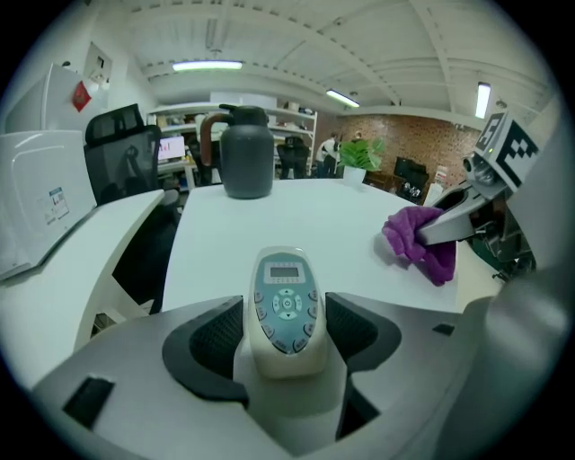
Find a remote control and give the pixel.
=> <286, 306>
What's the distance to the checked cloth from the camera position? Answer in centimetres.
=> I don't see any checked cloth in this image.
